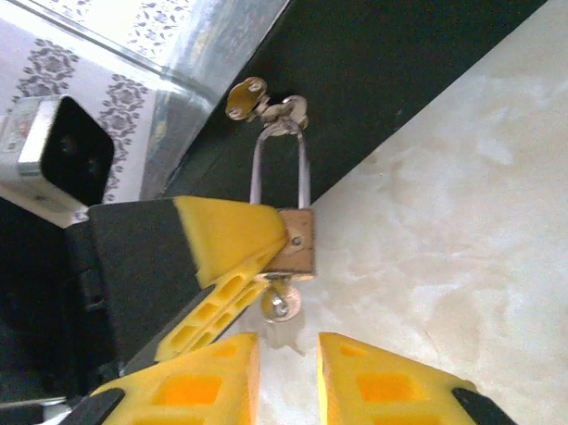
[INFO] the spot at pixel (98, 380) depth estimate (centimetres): 11.4
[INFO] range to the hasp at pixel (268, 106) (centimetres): 15.8
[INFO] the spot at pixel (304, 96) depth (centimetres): 16.0
